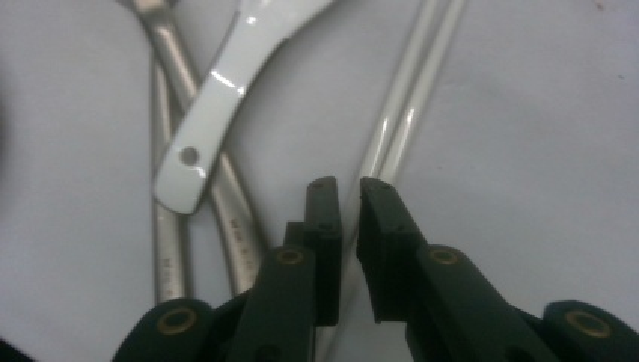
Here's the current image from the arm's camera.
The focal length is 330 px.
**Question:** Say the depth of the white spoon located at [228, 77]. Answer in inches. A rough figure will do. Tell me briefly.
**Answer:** The depth is 4 in.

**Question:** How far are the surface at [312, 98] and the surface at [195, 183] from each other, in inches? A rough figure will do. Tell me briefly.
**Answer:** Straight line: 2 in.

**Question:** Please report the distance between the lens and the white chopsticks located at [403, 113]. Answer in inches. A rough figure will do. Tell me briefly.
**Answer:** The depth is 5 in.

